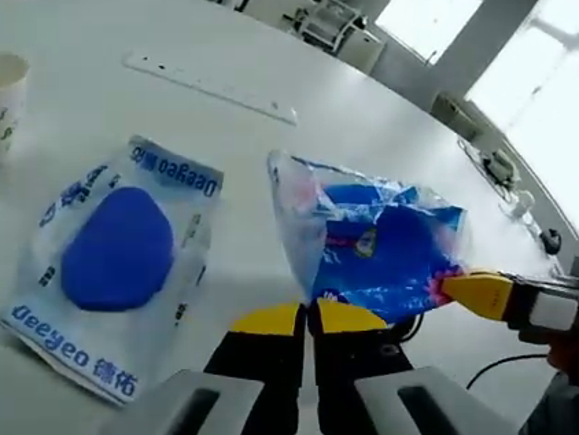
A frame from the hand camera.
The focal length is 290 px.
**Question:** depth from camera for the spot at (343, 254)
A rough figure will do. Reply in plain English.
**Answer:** The distance from the camera to the spot at (343, 254) is 15 centimetres.

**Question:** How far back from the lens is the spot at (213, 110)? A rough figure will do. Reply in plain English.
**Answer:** Measured from the camera, the spot at (213, 110) is 37 centimetres away.

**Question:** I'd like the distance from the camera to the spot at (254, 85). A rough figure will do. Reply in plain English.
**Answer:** From the lens, the spot at (254, 85) is about 47 centimetres away.

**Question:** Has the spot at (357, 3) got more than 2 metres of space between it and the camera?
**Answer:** Yes.

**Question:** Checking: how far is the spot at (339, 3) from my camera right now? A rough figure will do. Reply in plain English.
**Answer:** The spot at (339, 3) has a depth from the camera of 252 centimetres.

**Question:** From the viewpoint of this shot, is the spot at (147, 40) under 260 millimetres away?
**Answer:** No.

